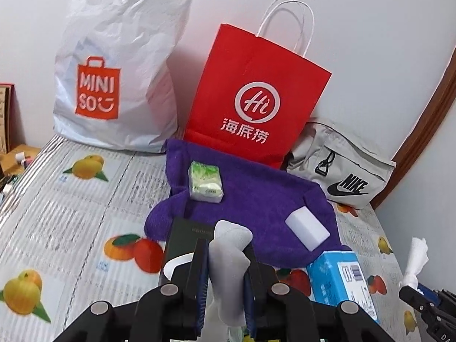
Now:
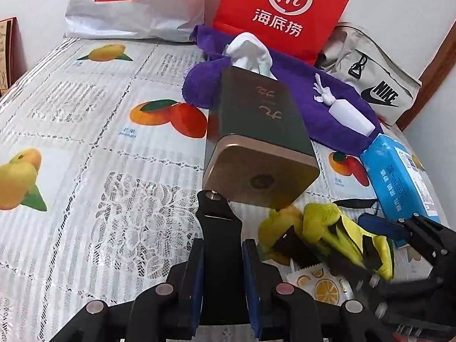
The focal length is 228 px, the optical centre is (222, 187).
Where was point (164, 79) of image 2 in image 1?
[132, 208]
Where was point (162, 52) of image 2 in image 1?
[135, 167]
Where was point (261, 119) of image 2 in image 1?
hidden
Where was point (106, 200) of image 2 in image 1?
hidden
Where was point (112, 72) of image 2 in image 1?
[90, 195]
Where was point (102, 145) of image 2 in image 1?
[84, 277]
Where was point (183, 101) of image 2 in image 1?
[145, 237]
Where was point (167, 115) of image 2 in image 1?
[132, 251]
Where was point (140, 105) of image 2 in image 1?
[112, 238]
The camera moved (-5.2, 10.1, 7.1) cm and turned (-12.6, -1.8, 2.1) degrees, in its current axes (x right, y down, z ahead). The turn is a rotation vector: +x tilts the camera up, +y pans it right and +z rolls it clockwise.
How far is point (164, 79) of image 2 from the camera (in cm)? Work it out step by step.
Same point in image 1: (132, 208)
Lens distortion: too large to triangulate
Depth by eye: about 26.3 cm
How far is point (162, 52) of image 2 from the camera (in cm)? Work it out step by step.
Same point in image 1: (135, 167)
Lens distortion: too large to triangulate
Depth by eye: about 30.6 cm
